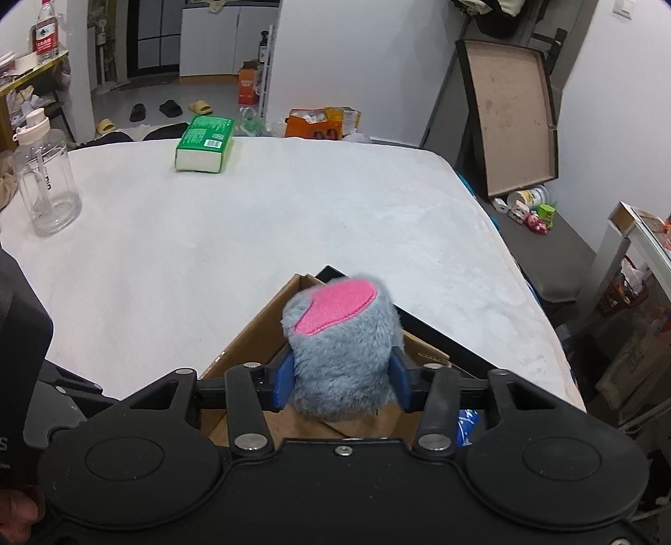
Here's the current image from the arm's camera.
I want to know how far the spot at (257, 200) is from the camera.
It's roughly 0.462 meters from the lens.
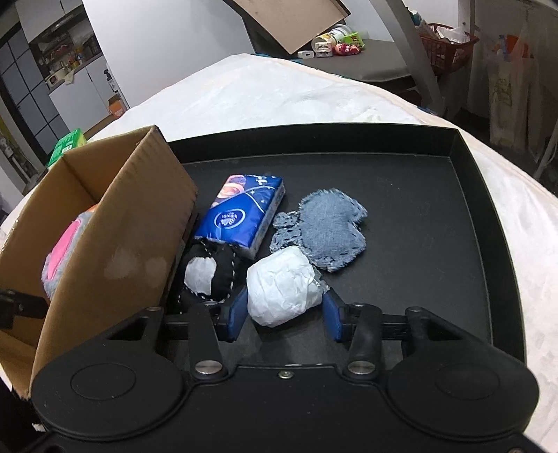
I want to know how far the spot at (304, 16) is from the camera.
It's roughly 0.548 meters from the lens.
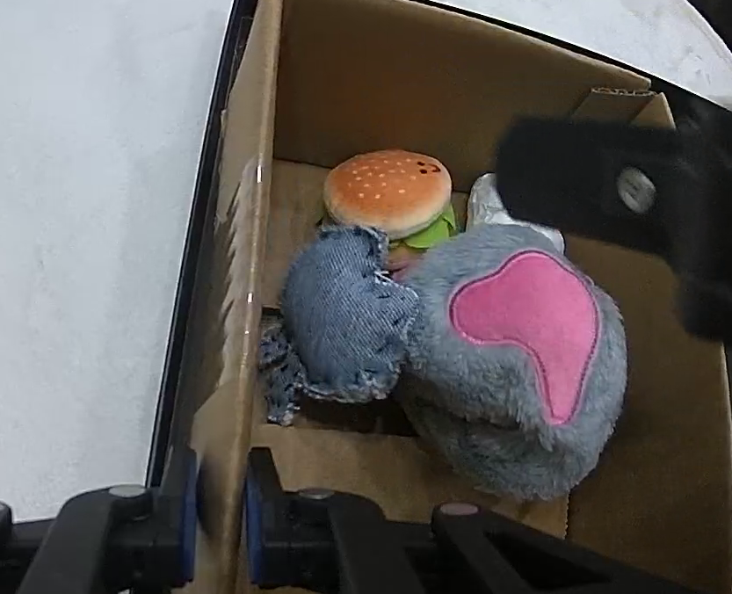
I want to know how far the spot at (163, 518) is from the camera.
It's roughly 0.092 meters from the lens.
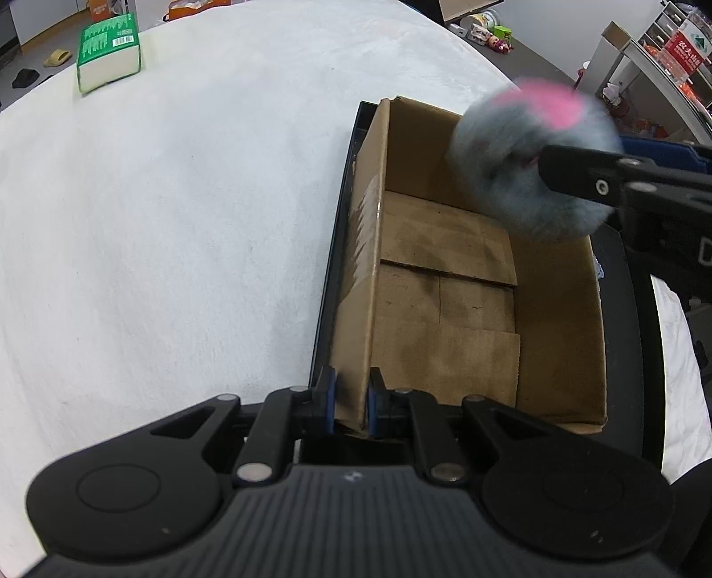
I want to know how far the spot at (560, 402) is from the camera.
It's roughly 0.160 meters from the lens.
